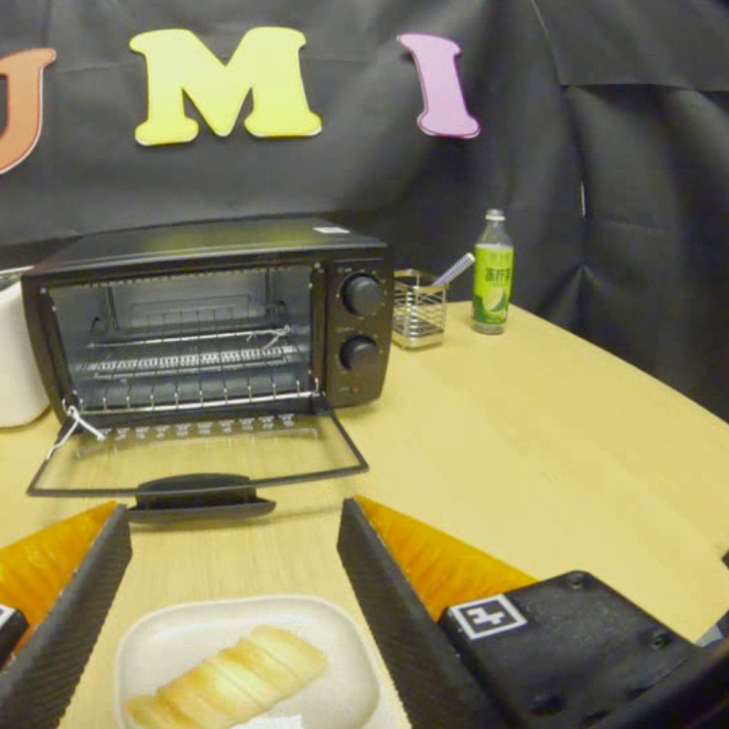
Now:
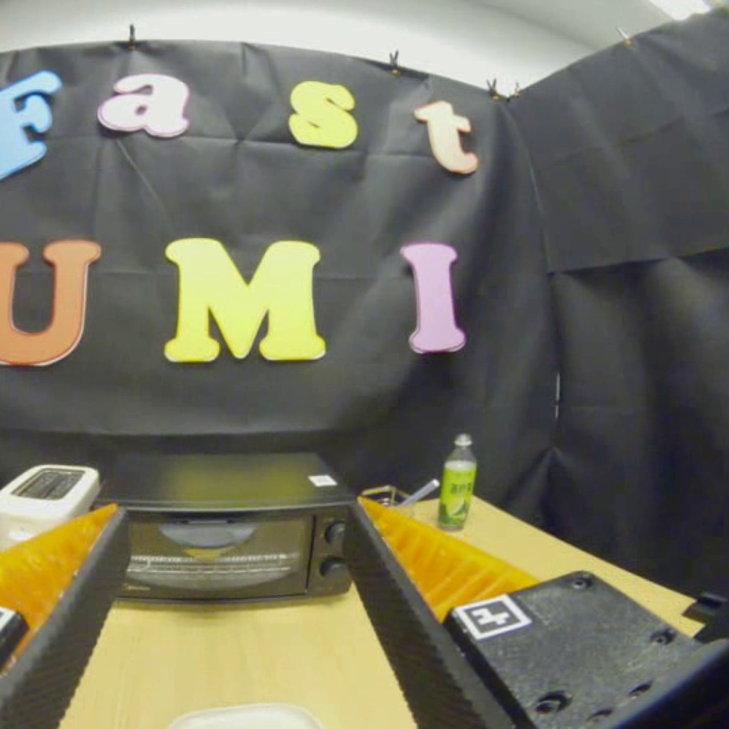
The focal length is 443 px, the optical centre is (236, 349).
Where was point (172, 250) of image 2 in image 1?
[136, 42]
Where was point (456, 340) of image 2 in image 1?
[470, 127]
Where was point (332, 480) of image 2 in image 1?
[343, 230]
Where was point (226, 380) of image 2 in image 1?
[209, 161]
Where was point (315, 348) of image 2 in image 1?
[310, 124]
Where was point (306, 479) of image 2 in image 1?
[311, 229]
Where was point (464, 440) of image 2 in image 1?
[496, 215]
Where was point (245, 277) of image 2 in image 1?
[222, 59]
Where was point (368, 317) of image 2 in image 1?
[367, 96]
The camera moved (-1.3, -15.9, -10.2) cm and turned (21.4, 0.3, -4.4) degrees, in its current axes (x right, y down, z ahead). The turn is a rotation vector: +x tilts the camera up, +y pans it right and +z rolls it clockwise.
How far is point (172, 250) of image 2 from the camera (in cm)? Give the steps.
Match in image 1: (136, 42)
Lens distortion: too large to triangulate
Depth ≈ 94.2 cm
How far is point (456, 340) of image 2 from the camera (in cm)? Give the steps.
Match in image 1: (470, 127)
Lens distortion: too large to triangulate
Depth ≈ 98.2 cm
